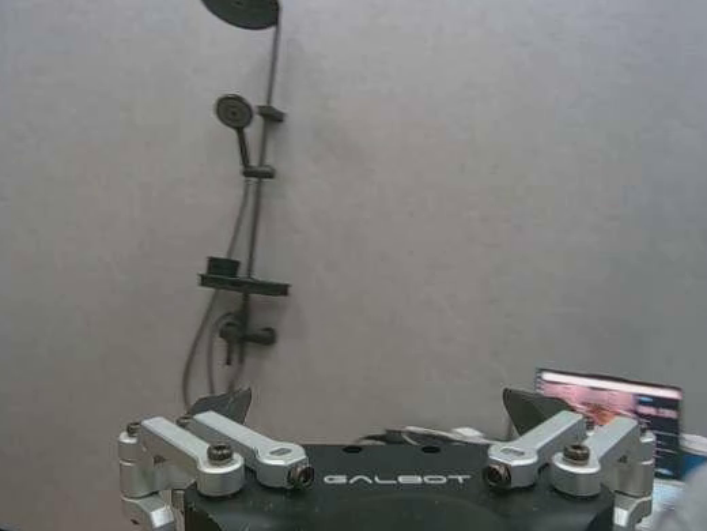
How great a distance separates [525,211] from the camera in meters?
1.559

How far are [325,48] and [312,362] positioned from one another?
1006 millimetres

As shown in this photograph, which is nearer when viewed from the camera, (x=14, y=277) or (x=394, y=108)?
(x=394, y=108)

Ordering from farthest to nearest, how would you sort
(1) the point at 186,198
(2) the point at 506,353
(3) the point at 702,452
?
(1) the point at 186,198
(2) the point at 506,353
(3) the point at 702,452

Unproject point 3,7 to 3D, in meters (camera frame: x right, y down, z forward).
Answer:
(-1.320, -0.973, 2.012)

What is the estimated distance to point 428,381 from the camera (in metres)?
1.617

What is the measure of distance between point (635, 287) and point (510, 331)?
0.363m

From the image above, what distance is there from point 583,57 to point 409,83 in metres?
0.501

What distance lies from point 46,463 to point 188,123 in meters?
1.345

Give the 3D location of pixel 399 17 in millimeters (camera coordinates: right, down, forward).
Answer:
(141, -767, 1655)

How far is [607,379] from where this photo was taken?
1343 mm

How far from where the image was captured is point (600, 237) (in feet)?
4.958

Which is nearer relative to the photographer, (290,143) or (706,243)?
(706,243)

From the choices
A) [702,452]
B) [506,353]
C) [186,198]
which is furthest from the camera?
[186,198]

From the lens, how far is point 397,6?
1657mm

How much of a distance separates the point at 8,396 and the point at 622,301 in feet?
7.049

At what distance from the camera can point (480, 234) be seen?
1588 millimetres

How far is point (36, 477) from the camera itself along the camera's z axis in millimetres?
1944

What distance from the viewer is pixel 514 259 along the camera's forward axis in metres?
1.565

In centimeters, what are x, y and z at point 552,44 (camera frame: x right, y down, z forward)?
(57.7, -64.1, 154.8)

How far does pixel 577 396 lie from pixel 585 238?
18.01 inches

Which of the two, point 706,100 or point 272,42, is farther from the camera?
point 272,42

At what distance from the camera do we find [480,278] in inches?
62.45
